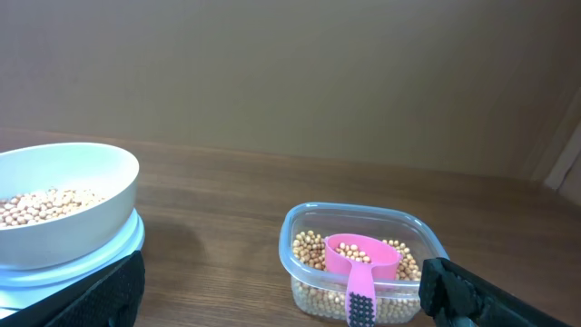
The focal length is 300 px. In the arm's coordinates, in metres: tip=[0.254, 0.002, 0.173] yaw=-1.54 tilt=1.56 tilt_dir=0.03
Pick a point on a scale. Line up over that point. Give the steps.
Scale: pixel (27, 285)
Going straight down, the gripper lands: below the picture
Offset right in the picture ≈ -0.218 m
Offset up in the picture ≈ 0.115 m
Picture right, in the arm's axes = (cos(yaw), sin(yaw)) = (cos(-1.54), sin(-1.54)) = (0.031, -1.000)
Picture up, in the arm's axes = (-sin(yaw), cos(yaw)) = (1.000, 0.031)
Move = offset right · picture right + offset up · picture up = -0.218 · (0.031, -1.000) + 0.115 · (1.000, 0.031) = (0.108, 0.222) m
New position = tip + move = (0.254, 0.002) + (0.108, 0.222) = (0.362, 0.224) m
Length of the move = √(0.108² + 0.222²) = 0.247 m
Lined up to begin with (within 0.02 m)? 0.247 ≥ 0.02, so no
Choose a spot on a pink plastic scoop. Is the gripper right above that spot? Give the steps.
Pink plastic scoop: pixel (361, 272)
Going straight down, the gripper lands: below the picture
Offset right in the picture ≈ 0.073 m
Offset up in the picture ≈ 0.115 m
Picture right, in the arm's axes = (cos(yaw), sin(yaw)) = (cos(-1.54), sin(-1.54)) = (0.031, -1.000)
Picture up, in the arm's axes = (-sin(yaw), cos(yaw)) = (1.000, 0.031)
Move = offset right · picture right + offset up · picture up = 0.073 · (0.031, -1.000) + 0.115 · (1.000, 0.031) = (0.117, -0.069) m
New position = tip + move = (0.254, 0.002) + (0.117, -0.069) = (0.371, -0.067) m
Length of the move = √(0.117² + (-0.069)²) = 0.136 m
Lined up (within 0.02 m)? 0.136 ≥ 0.02, so no
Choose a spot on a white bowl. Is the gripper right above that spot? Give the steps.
White bowl: pixel (93, 166)
Going straight down, the gripper lands: below the picture
Offset right in the picture ≈ -0.232 m
Offset up in the picture ≈ 0.251 m
Picture right, in the arm's axes = (cos(yaw), sin(yaw)) = (cos(-1.54), sin(-1.54)) = (0.031, -1.000)
Picture up, in the arm's axes = (-sin(yaw), cos(yaw)) = (1.000, 0.031)
Move = offset right · picture right + offset up · picture up = -0.232 · (0.031, -1.000) + 0.251 · (1.000, 0.031) = (0.244, 0.240) m
New position = tip + move = (0.254, 0.002) + (0.244, 0.240) = (0.498, 0.242) m
Length of the move = √(0.244² + 0.240²) = 0.342 m
Lined up (within 0.02 m)? 0.342 ≥ 0.02, so no
